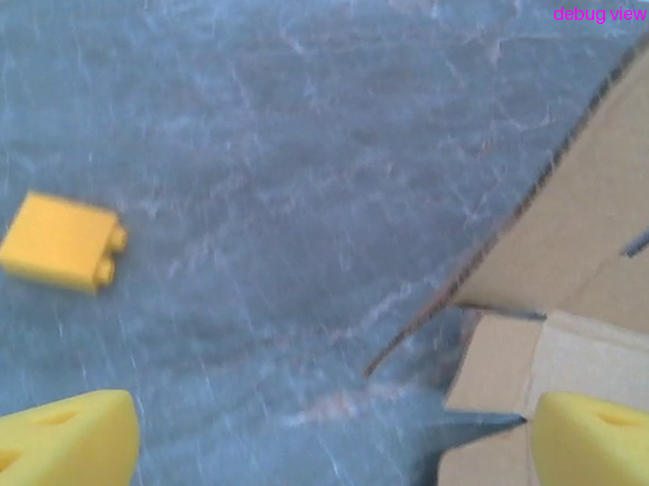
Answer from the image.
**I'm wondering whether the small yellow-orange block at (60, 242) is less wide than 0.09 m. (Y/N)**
Y

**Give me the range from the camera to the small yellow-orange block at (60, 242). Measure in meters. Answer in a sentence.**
The estimated depth of the small yellow-orange block at (60, 242) from the camera is 0.218 m.

